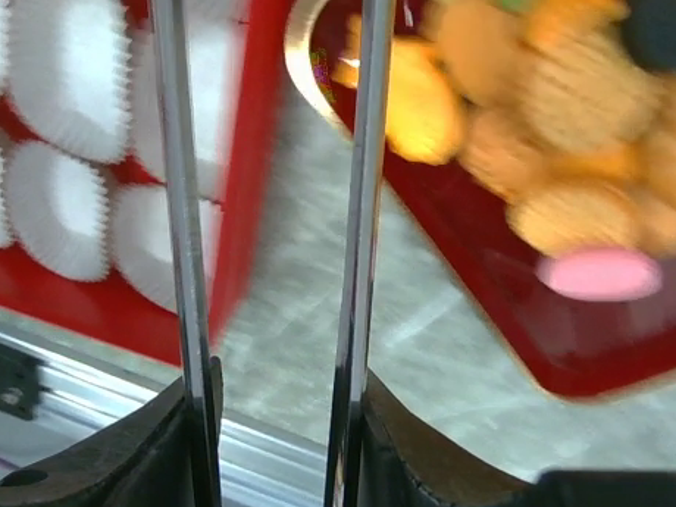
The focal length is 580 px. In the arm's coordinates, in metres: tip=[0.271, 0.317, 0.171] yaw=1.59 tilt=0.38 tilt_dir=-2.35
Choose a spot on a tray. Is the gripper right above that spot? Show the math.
Tray: pixel (582, 350)
Spot straight below the gripper: (377, 173)
Offset right in the image ≈ 0.111 m
Offset up in the image ≈ -0.093 m
Image right, in the arm's axes = (cos(yaw), sin(yaw)) = (cos(1.59), sin(1.59)) = (-0.019, 1.000)
Image up, in the arm's axes = (-sin(yaw), cos(yaw)) = (-1.000, -0.019)
Move = offset right · image right + offset up · image up = 0.111 · (-0.019, 1.000) + (-0.093) · (-1.000, -0.019) = (0.091, 0.113) m
Target = tip + move = (0.271, 0.317) + (0.091, 0.113) = (0.362, 0.430) m
Length of the move = √(0.091² + 0.113²) = 0.145 m
Lined up (within 0.02 m)? 0.145 ≥ 0.02, so no
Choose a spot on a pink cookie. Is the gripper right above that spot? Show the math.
Pink cookie: pixel (612, 275)
Spot straight below the gripper: (377, 173)
Offset right in the image ≈ 0.106 m
Offset up in the image ≈ -0.034 m
Image right, in the arm's axes = (cos(yaw), sin(yaw)) = (cos(1.59), sin(1.59)) = (-0.019, 1.000)
Image up, in the arm's axes = (-sin(yaw), cos(yaw)) = (-1.000, -0.019)
Move = offset right · image right + offset up · image up = 0.106 · (-0.019, 1.000) + (-0.034) · (-1.000, -0.019) = (0.032, 0.107) m
Target = tip + move = (0.271, 0.317) + (0.032, 0.107) = (0.303, 0.424) m
Length of the move = √(0.032² + 0.107²) = 0.112 m
Lined up (within 0.02 m)? 0.112 ≥ 0.02, so no
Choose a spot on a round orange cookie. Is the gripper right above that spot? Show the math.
Round orange cookie: pixel (587, 99)
Spot straight below the gripper: (377, 173)
Offset right in the image ≈ 0.076 m
Offset up in the image ≈ 0.044 m
Image right, in the arm's axes = (cos(yaw), sin(yaw)) = (cos(1.59), sin(1.59)) = (-0.019, 1.000)
Image up, in the arm's axes = (-sin(yaw), cos(yaw)) = (-1.000, -0.019)
Move = offset right · image right + offset up · image up = 0.076 · (-0.019, 1.000) + 0.044 · (-1.000, -0.019) = (-0.045, 0.075) m
Target = tip + move = (0.271, 0.317) + (-0.045, 0.075) = (0.226, 0.392) m
Length of the move = √((-0.045)² + 0.075²) = 0.087 m
Lined up (within 0.02 m)? 0.087 ≥ 0.02, so no
